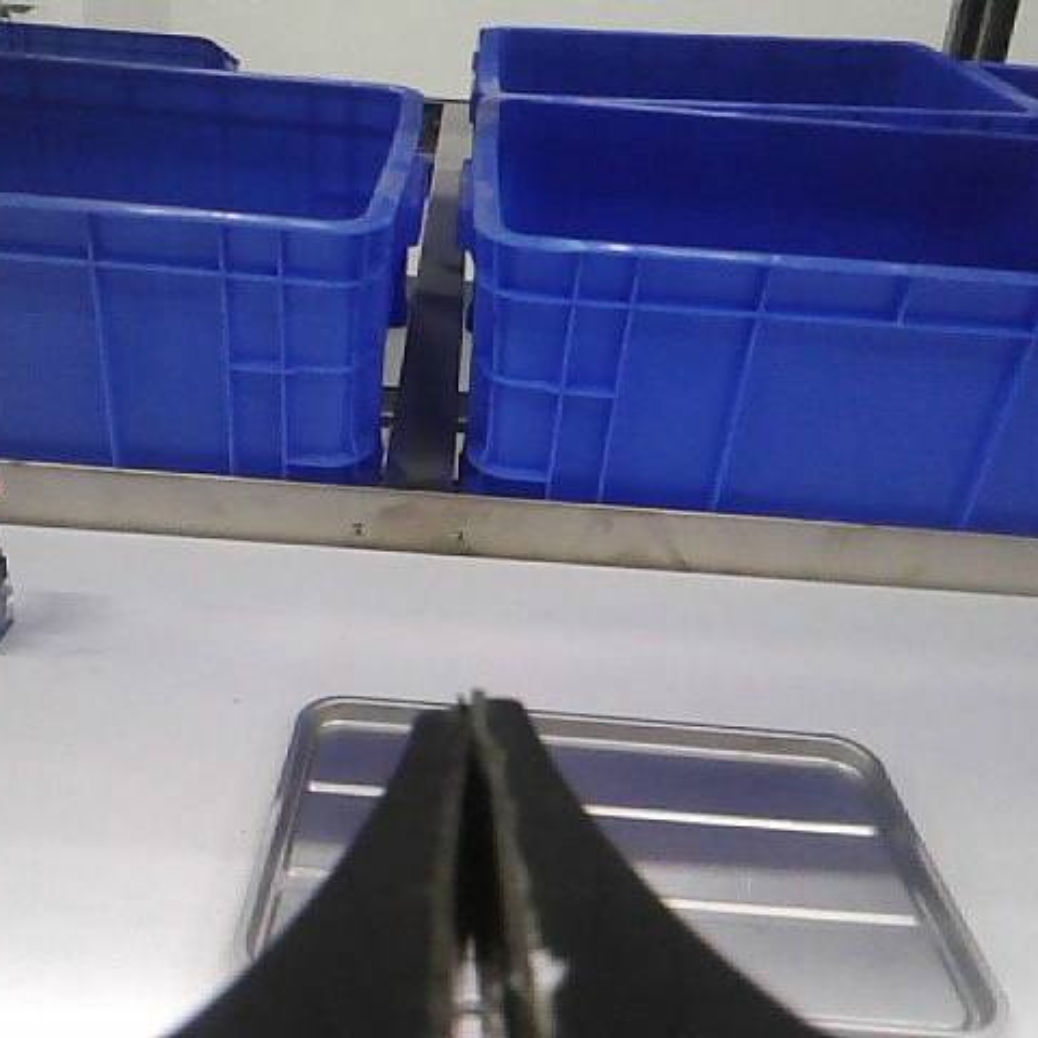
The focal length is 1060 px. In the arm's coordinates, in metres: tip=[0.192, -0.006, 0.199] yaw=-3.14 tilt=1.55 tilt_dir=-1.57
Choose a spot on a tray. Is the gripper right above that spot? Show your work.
Tray: pixel (773, 837)
Where the gripper would land: below the image
Offset right in the image ≈ 0.120 m
Offset up in the image ≈ 0.226 m
Image right, in the arm's axes = (cos(yaw), sin(yaw)) = (cos(-3.14), sin(-3.14)) = (-1.000, -0.002)
Image up, in the arm's axes = (-sin(yaw), cos(yaw)) = (0.002, -1.000)
Move = offset right × image right + offset up × image up = 0.120 × (-1.000, -0.002) + 0.226 × (0.002, -1.000) = (-0.120, -0.226) m
Target = tip + move = (0.192, -0.006) + (-0.120, -0.226) = (0.072, -0.232) m
Distance to move = √((-0.120)² + (-0.226)²) = 0.256 m
Lined up (within 0.02 m)? 0.256 ≥ 0.02, so no
